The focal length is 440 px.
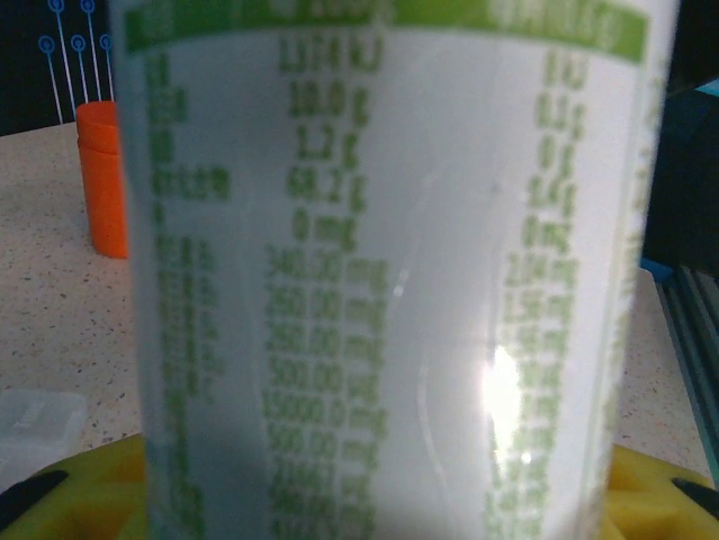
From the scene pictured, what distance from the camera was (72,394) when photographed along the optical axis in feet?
0.799

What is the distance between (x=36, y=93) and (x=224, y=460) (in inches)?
23.09

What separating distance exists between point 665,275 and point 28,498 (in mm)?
693

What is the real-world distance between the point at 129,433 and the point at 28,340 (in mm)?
97

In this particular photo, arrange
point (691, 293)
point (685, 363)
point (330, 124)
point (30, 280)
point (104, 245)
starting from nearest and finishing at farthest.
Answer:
point (330, 124) → point (30, 280) → point (104, 245) → point (685, 363) → point (691, 293)

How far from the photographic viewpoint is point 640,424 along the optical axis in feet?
1.066

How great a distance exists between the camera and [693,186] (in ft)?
1.748

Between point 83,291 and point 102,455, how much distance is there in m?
0.292

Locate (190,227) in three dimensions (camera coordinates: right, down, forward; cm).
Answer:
(-1.7, -0.4, 4.4)

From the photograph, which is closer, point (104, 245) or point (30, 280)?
point (30, 280)

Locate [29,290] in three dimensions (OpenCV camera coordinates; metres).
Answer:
(-0.228, 0.014, 0.299)

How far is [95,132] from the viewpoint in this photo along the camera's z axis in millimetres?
288

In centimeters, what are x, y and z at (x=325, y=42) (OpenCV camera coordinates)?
(-0.3, -2.0, 3.9)

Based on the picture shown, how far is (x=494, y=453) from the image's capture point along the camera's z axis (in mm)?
44

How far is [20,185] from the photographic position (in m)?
0.395

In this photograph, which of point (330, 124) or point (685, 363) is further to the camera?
point (685, 363)

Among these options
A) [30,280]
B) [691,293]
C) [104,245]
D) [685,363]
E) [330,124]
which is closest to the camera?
[330,124]

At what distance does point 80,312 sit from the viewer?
11.58 inches

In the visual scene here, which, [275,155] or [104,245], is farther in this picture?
[104,245]

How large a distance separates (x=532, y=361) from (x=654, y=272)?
25.95 inches

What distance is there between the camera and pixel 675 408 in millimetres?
348

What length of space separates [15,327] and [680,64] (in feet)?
1.141

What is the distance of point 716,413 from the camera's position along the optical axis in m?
0.376
